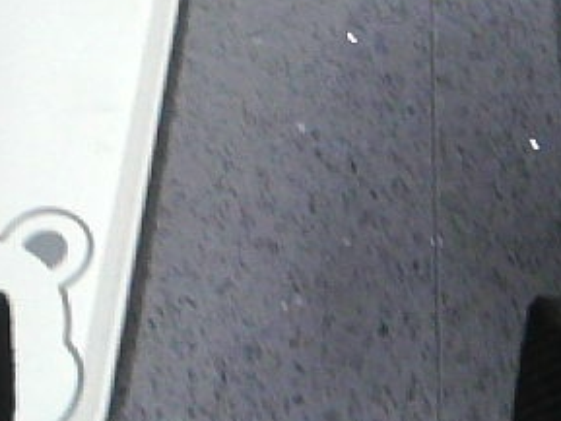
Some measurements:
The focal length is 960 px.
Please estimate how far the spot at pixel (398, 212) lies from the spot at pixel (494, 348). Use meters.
0.06
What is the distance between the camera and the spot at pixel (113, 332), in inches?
13
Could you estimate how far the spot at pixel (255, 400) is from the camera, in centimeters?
34
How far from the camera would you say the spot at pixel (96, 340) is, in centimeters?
35
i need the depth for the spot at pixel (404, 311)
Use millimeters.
355
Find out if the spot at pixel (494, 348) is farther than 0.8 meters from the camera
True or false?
false
